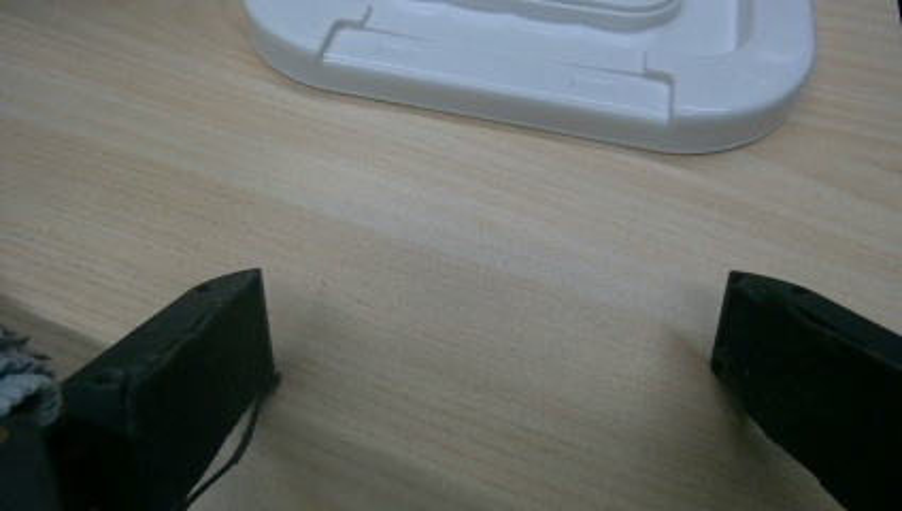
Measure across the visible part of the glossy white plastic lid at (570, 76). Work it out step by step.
Actual size: about 13.9 cm
Opposite edges: (292, 76), (805, 76)
Apparent size = 805 - 292 = 513 px
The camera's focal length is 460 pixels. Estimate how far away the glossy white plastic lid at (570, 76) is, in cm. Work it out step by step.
Depth = focal length * actual size / apparent size = 460 * 13.9 / 513 = 12.5 cm
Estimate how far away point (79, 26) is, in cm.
14.8
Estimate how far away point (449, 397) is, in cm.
9.5
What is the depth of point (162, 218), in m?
0.115
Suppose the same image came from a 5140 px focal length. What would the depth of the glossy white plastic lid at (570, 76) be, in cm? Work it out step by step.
Depth = focal length * actual size / apparent size = 5140 * 13.9 / 513 = 139.3 cm
